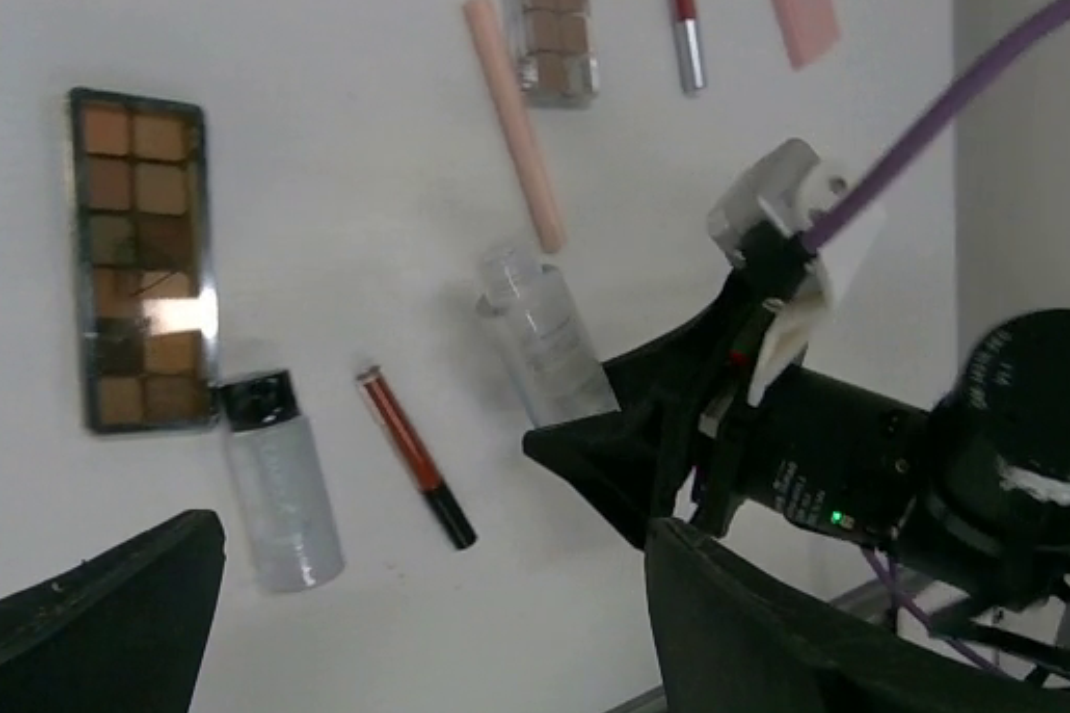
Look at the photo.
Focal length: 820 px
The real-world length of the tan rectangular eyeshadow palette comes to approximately 13.0 cm.
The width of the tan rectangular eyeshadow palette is 4.9 cm.
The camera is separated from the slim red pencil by 38.9 cm.
